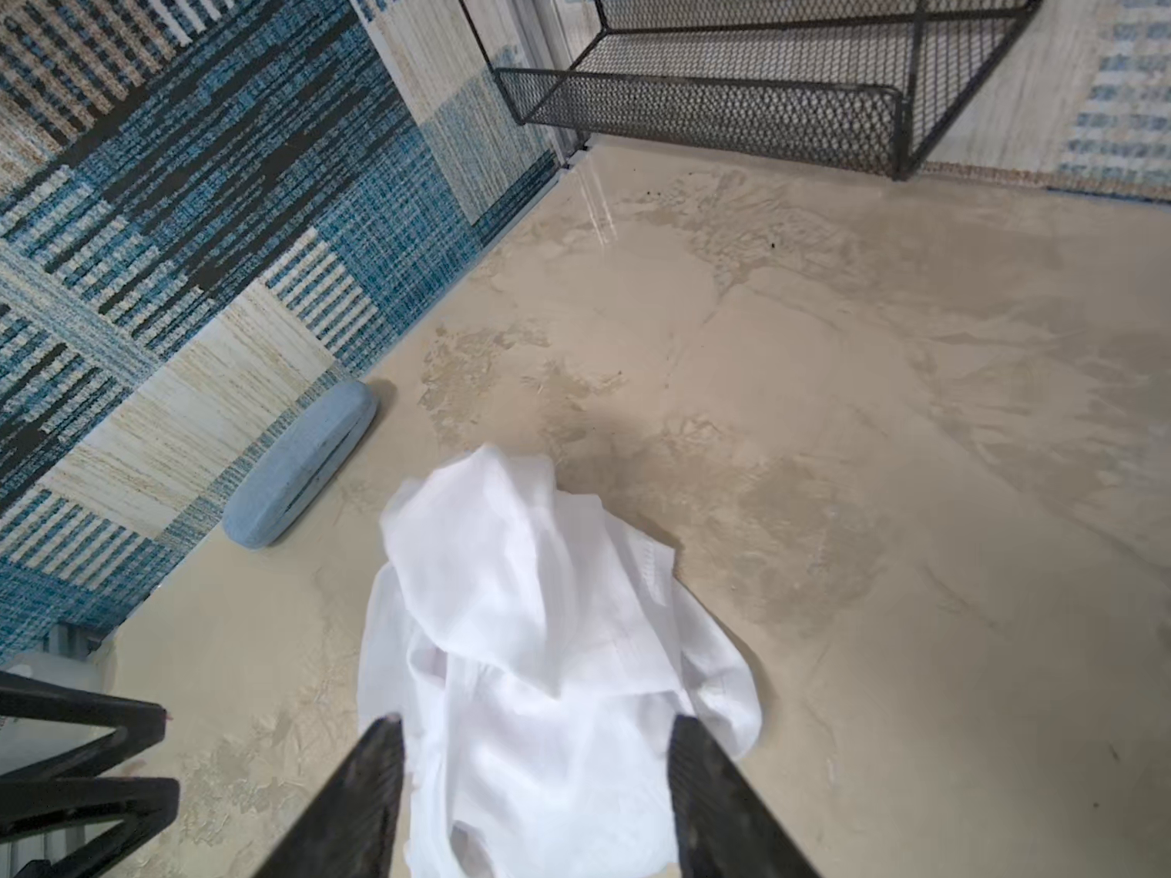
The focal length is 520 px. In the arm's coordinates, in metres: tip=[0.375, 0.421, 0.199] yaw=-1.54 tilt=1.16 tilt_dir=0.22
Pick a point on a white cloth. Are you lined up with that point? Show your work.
White cloth: at (541, 649)
Spot straight below the gripper: (696, 827)
Error right in the image ≈ -0.040 m
Error up in the image ≈ 0.054 m
Image right, in the arm's axes = (cos(yaw), sin(yaw)) = (cos(-1.54), sin(-1.54)) = (0.031, -1.000)
Image up, in the arm's axes = (-sin(yaw), cos(yaw)) = (1.000, 0.031)
Move = error right × image right + error up × image up = -0.040 × (0.031, -1.000) + 0.054 × (1.000, 0.031) = (0.053, 0.042) m
Target = tip + move = (0.375, 0.421) + (0.053, 0.042) = (0.428, 0.463) m
Distance to move = √(0.053² + 0.042²) = 0.068 m
Lined up (within 0.02 m)? 0.068 ≥ 0.02, so no
